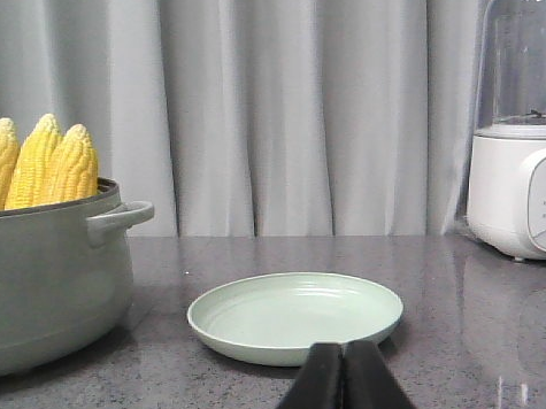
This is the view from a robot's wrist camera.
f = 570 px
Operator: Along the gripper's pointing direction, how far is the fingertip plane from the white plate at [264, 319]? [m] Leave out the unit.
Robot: 0.384
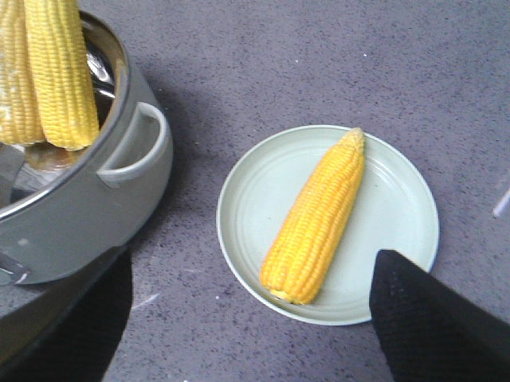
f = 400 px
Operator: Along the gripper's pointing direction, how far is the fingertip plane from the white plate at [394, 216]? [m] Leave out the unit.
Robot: 0.231
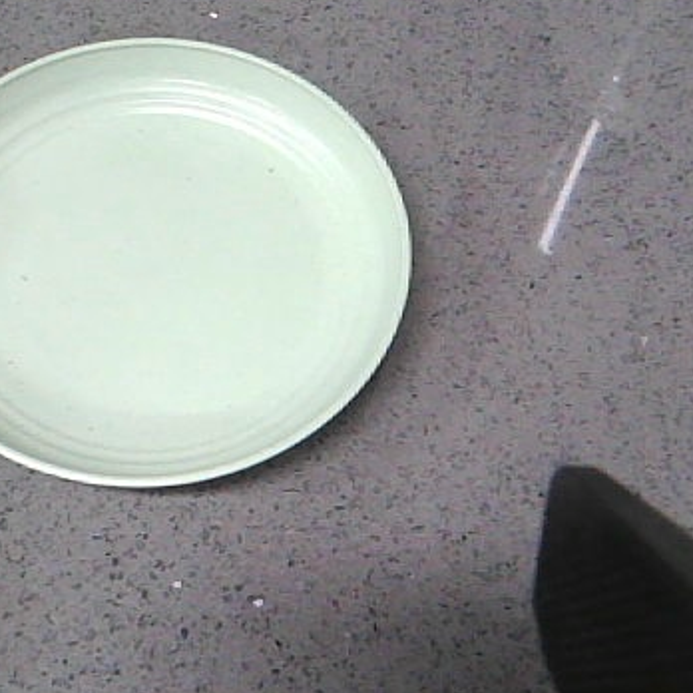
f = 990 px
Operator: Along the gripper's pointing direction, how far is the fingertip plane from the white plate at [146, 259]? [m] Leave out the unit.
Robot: 0.269
